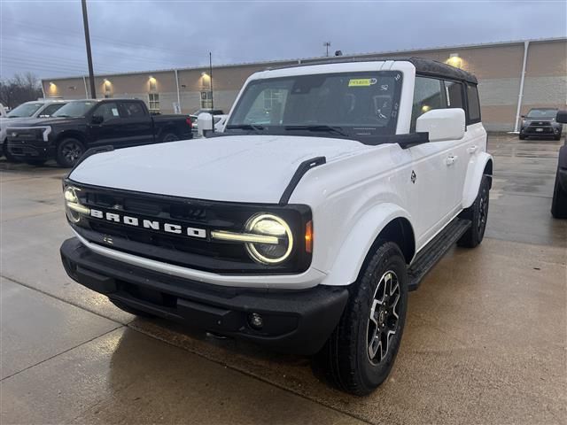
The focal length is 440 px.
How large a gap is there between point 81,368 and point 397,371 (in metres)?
2.02

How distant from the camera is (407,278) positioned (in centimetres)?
280

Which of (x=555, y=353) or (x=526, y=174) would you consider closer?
(x=555, y=353)

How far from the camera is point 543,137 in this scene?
2169cm

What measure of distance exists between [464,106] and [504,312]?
221 cm

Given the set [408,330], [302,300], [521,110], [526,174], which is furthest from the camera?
[521,110]

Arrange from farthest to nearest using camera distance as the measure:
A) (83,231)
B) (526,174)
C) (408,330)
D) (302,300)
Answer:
(526,174) → (408,330) → (83,231) → (302,300)

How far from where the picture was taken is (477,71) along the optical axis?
2833 cm

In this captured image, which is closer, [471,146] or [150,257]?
[150,257]

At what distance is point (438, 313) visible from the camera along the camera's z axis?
3492 millimetres

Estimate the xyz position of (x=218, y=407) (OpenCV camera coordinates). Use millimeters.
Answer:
(-362, 1085, 2438)

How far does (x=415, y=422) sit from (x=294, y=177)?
1441mm

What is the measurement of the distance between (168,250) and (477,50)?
30727 mm

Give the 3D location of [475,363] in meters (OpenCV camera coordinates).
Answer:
(1.22, 0.96, 2.80)

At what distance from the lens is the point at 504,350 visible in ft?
9.65

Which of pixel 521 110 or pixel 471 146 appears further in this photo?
pixel 521 110

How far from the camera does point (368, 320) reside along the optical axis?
2.30m

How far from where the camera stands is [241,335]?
2031 millimetres

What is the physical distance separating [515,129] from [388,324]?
29.3 m

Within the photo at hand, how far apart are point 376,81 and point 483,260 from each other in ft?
8.34

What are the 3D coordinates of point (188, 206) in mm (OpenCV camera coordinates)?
(-453, -27, 2088)

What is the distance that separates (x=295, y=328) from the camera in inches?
75.8

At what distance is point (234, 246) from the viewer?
6.66ft
